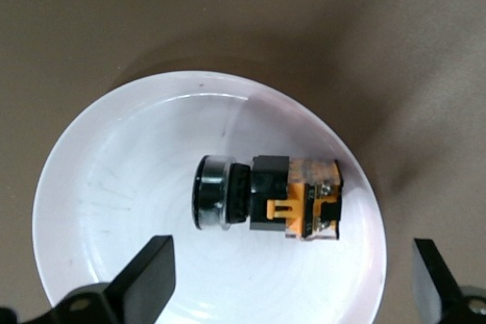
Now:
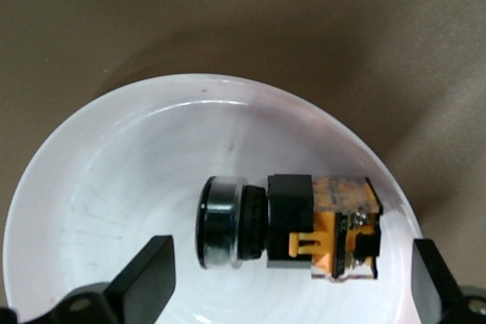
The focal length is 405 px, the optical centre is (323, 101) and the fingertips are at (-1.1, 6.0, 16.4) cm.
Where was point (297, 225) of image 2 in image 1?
[274, 194]
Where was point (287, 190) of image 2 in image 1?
[268, 167]
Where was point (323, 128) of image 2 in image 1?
[300, 119]
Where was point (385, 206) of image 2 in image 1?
[347, 181]
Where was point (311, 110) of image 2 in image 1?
[290, 103]
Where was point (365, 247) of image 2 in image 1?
[329, 213]
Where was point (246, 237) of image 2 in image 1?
[233, 203]
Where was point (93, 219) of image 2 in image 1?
[106, 193]
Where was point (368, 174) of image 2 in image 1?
[337, 157]
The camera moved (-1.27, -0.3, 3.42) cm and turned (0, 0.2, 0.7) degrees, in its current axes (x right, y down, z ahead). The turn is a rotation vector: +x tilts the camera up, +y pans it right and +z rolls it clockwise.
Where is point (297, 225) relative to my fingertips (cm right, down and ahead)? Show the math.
Same point in image 1: (274, 194)
Lens distortion: small
Corrected for the turn = (274, 194) rotated by (0, -0.2, -0.7) degrees = (274, 195)
Shift in y = 195 − 225 = -30 px
Pixels from centre = 195 − 101 = 94 px
Depth = (focal length × move down − pixels from centre × move ahead) ÷ shift = (405 × (-0.3) − 94 × 3.42) ÷ (-30) = (-121.5 − 321.48) ÷ (-30) = -442.98 ÷ (-30) = 14.8 cm
Right of the camera = (x − centre x) × depth ÷ focal length = (297 − 323) × 14.8 ÷ 405 = -1.0 cm
Down from the camera = (y − centre y) × depth ÷ focal length = (225 − 101) × 14.8 ÷ 405 = 4.5 cm
From the fingertips = (right, down, depth) − fingertips = (-1.0, 4.5, 14.8) − (-1.1, 6.0, 16.4) = (0.1, -1.5, -1.6) cm
Would closing now pinch that exact spot? maybe
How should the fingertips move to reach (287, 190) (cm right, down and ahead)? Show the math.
Same point in image 1: (268, 167)
Lens distortion: small
Corrected for the turn = (268, 167) rotated by (0, -0.2, -0.7) degrees = (267, 168)
Shift in y = 168 − 190 = -22 px
Pixels from centre = 168 − 101 = 67 px
Depth = (focal length × move down − pixels from centre × move ahead) ÷ shift = (405 × (-0.3) − 67 × 3.42) ÷ (-22) = (-121.5 − 229.14) ÷ (-22) = -350.64 ÷ (-22) = 15.9 cm
Right of the camera = (x − centre x) × depth ÷ focal length = (287 − 323) × 15.9 ÷ 405 = -1.4 cm
Down from the camera = (y − centre y) × depth ÷ focal length = (190 − 101) × 15.9 ÷ 405 = 3.5 cm
From the fingertips = (right, down, depth) − fingertips = (-1.4, 3.5, 15.9) − (-1.1, 6.0, 16.4) = (-0.3, -2.5, -0.5) cm
Would closing now pinch that exact spot? no
